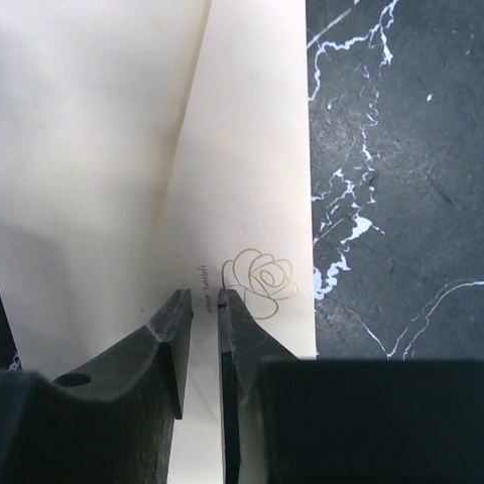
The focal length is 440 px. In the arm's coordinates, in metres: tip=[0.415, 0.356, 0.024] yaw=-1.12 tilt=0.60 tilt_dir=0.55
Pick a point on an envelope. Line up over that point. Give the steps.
Envelope: pixel (127, 103)
Spot straight below the gripper: (202, 293)
Offset right in the image ≈ -0.022 m
Offset up in the image ≈ 0.064 m
Image right, in the arm's axes = (cos(yaw), sin(yaw)) = (cos(-1.12), sin(-1.12)) = (0.436, -0.900)
Image up, in the arm's axes = (-sin(yaw), cos(yaw)) = (0.900, 0.436)
Move = offset right × image right + offset up × image up = -0.022 × (0.436, -0.900) + 0.064 × (0.900, 0.436) = (0.048, 0.048) m
Goal = tip + move = (0.415, 0.356) + (0.048, 0.048) = (0.463, 0.404) m
Length of the move = √(0.048² + 0.048²) = 0.068 m
Lined up to begin with (within 0.02 m)? 0.068 ≥ 0.02, so no
